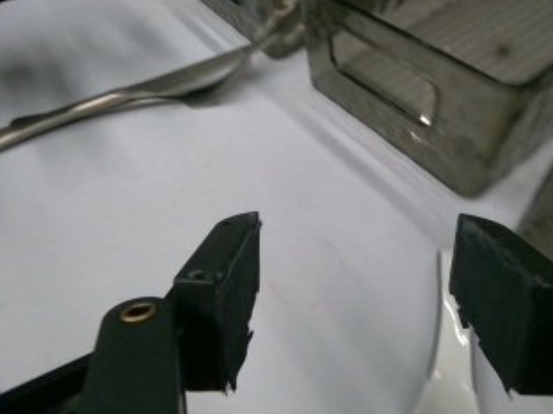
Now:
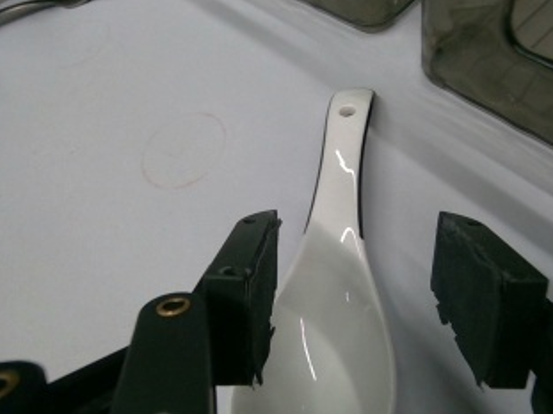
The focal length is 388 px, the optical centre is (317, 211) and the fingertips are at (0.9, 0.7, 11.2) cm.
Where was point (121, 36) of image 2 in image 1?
[243, 147]
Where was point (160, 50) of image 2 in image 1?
[279, 170]
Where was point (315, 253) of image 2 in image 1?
[436, 407]
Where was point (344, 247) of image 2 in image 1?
[461, 404]
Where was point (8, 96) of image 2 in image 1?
[139, 180]
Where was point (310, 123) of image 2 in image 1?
[417, 269]
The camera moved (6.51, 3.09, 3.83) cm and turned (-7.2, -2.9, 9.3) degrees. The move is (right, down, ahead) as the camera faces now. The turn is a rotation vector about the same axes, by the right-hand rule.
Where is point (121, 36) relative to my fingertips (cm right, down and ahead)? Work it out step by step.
In image 1: (243, 147)
Lens distortion: small
Corrected for the turn = (243, 147) rotated by (7.2, 2.9, -9.3) degrees = (248, 108)
Shift in x = 248 - 121 = 127 px
Pixels from centre = 248 - 317 = -69 px
Depth = (focal length * move right - pixels from centre * move ahead) / shift = (388 * 6.51 - (-69) * 3.83) / 127 = (2525.88 - (-264.27)) / 127 = 2790.15 / 127 = 22.0 cm
Right of the camera = (x - centre x) * depth / focal length = (121 - 317) * 22.0 / 388 = -11.1 cm
Down from the camera = (y - centre y) * depth / focal length = (36 - 211) * 22.0 / 388 = -9.9 cm
From the fingertips = (right, down, depth) - fingertips = (-11.1, -9.9, 22.0) - (0.9, 0.7, 11.2) = (-12.0, -10.6, 10.8) cm
Would closing now pinch that exact spot? no
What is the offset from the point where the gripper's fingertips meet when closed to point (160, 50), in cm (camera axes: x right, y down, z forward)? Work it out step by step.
In image 1: (279, 170)
Lens distortion: small
Corrected for the turn = (279, 170) rotated by (7.2, 2.9, -9.3) degrees = (288, 126)
Shift in x = 288 - 160 = 128 px
Pixels from centre = 288 - 317 = -29 px
Depth = (focal length * move right - pixels from centre * move ahead) / shift = (388 * 6.51 - (-29) * 3.83) / 128 = (2525.88 - (-111.07)) / 128 = 2636.95 / 128 = 20.6 cm
Right of the camera = (x - centre x) * depth / focal length = (160 - 317) * 20.6 / 388 = -8.3 cm
Down from the camera = (y - centre y) * depth / focal length = (50 - 211) * 20.6 / 388 = -8.5 cm
From the fingertips = (right, down, depth) - fingertips = (-8.3, -8.5, 20.6) - (0.9, 0.7, 11.2) = (-9.2, -9.2, 9.4) cm
Would closing now pinch that exact spot? no
